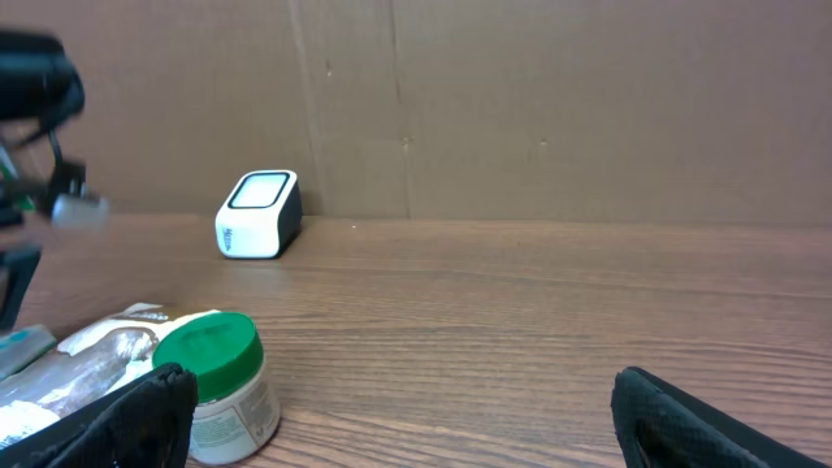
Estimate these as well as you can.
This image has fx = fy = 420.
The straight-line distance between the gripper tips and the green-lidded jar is 225 millimetres.
